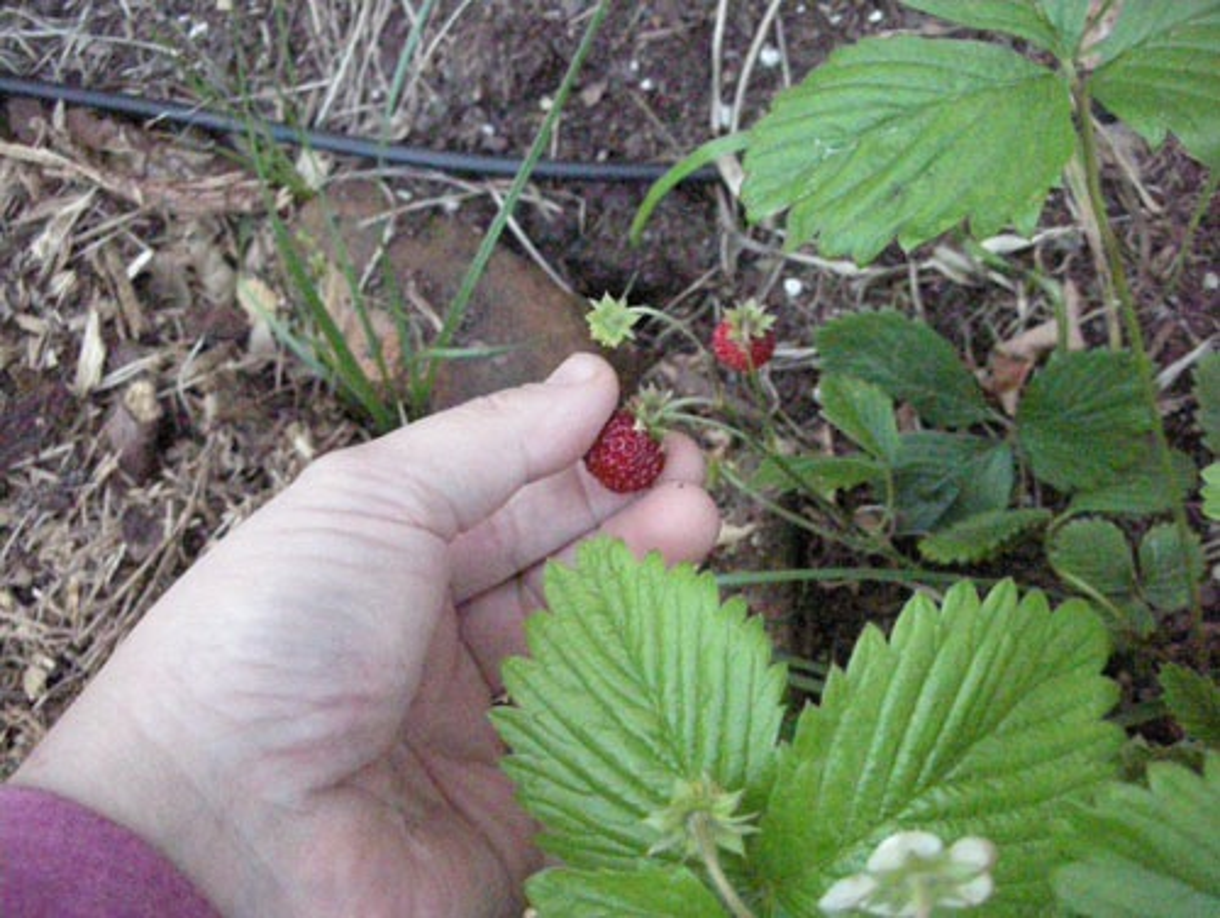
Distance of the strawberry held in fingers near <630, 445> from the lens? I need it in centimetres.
43.4
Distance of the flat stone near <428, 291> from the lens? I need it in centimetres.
56.8
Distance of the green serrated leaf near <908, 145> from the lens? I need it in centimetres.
38.7
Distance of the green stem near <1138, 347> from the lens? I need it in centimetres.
39.5
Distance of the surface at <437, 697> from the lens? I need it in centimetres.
46.3
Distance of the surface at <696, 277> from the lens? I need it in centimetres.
56.1
